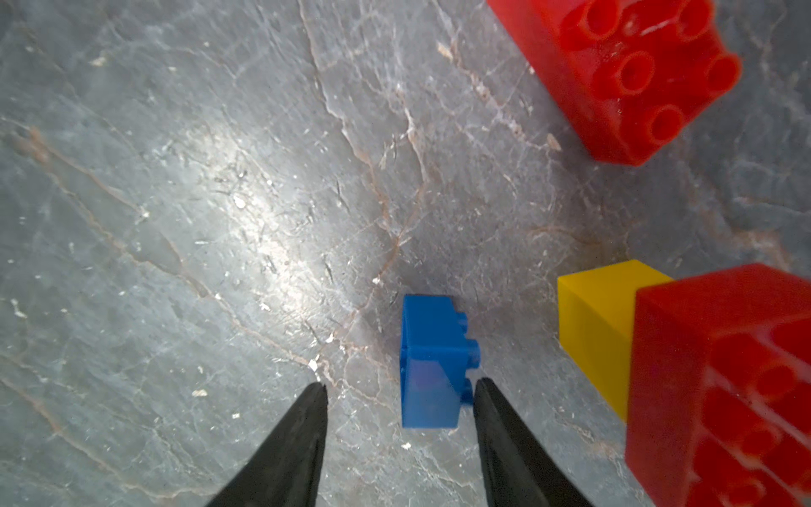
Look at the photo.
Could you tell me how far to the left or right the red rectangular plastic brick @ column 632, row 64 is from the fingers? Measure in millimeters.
60 millimeters right, approximately.
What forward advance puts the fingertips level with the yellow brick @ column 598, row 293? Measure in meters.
Looks like 0.022 meters.
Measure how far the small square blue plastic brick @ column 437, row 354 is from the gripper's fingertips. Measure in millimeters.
About 23 millimeters straight-line.
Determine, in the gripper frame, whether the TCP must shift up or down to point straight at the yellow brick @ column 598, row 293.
Move the gripper up.
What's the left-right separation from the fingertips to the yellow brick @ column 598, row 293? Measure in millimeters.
70 millimeters right, approximately.
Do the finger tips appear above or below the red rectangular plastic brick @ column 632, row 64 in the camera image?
In the camera image, the finger tips are below the red rectangular plastic brick @ column 632, row 64.
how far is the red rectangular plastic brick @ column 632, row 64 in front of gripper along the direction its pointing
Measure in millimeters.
24 millimeters ahead.
